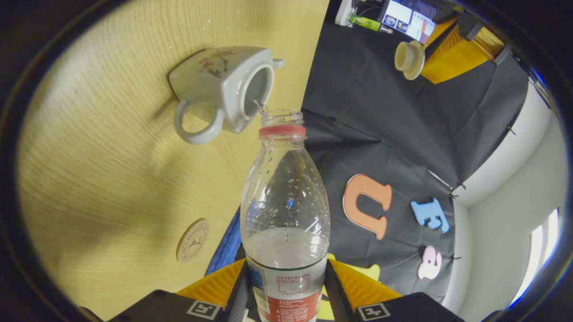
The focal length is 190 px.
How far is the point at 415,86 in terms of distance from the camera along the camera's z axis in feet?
2.790

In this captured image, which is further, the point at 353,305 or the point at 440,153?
the point at 440,153

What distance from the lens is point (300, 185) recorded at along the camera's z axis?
103 mm

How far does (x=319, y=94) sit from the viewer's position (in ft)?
3.179

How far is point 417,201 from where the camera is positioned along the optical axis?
984 millimetres

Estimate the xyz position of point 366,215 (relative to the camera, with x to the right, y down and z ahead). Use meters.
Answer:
(0.395, 0.298, 0.810)

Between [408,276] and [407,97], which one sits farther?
[407,97]

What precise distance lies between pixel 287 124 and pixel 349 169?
2.902ft

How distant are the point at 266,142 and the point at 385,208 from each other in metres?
0.985

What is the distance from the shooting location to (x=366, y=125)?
1031mm

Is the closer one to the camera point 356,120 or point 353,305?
point 353,305

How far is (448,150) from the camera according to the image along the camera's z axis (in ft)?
3.221

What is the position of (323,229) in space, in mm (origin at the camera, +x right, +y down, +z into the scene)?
(22, 47, 103)

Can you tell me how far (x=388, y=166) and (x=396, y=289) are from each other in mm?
841

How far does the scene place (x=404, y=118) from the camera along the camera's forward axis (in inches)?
36.99

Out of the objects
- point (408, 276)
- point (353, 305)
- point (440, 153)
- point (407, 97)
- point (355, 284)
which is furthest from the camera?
point (440, 153)

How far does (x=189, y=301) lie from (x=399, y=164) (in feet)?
4.361

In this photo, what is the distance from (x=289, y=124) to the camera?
0.113 meters

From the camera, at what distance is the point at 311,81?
3.064ft

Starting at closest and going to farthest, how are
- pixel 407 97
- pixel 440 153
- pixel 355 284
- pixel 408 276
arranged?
pixel 355 284
pixel 408 276
pixel 407 97
pixel 440 153

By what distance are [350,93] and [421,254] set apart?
1.167 m

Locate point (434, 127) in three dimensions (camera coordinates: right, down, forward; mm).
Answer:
(972, -294, 912)

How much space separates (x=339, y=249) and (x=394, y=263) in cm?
36.2
